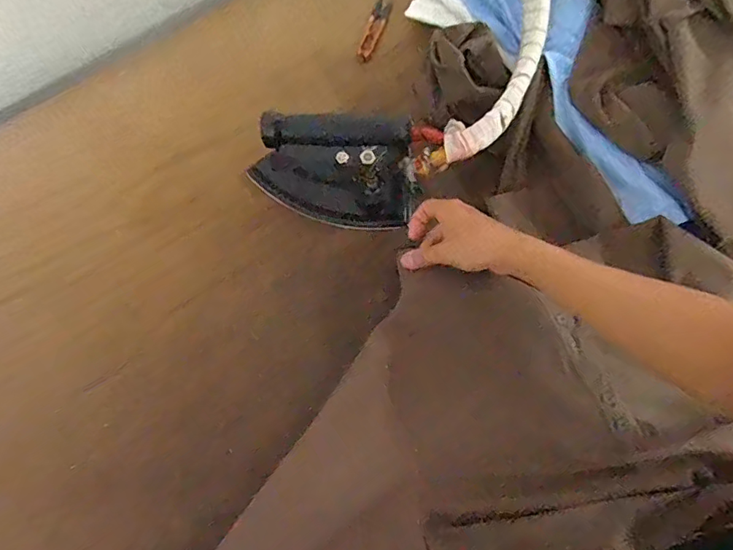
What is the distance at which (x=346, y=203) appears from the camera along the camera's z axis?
0.57 m

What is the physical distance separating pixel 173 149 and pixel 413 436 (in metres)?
0.46

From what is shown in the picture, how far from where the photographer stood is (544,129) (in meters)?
0.56

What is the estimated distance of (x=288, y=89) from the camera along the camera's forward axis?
2.157 feet

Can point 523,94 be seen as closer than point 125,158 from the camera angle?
Yes

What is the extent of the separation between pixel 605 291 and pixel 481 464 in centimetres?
22.0

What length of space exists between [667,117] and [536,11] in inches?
7.10

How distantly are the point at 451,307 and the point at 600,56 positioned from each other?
0.33 metres

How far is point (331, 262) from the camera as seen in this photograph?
2.020ft

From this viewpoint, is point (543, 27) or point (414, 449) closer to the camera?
point (414, 449)

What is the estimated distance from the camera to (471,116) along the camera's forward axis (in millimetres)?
589

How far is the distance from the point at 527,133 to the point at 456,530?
43.9 cm

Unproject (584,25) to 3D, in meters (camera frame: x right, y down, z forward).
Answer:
(0.246, -0.278, 0.567)

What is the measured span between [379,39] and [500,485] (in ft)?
1.86

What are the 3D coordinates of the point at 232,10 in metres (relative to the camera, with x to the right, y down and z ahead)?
(-0.188, -0.365, 0.704)

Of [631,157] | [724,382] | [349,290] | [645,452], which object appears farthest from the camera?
[349,290]

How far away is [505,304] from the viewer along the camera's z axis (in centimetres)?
52.4

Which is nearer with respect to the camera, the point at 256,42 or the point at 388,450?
the point at 388,450

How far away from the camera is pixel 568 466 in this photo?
19.31 inches

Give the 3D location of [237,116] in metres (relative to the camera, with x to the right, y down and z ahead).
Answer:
(-0.167, -0.201, 0.640)

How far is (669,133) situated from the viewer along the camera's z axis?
0.50m

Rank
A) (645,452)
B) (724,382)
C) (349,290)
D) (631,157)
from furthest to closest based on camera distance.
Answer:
(349,290), (631,157), (645,452), (724,382)

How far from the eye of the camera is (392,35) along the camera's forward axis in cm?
65.3
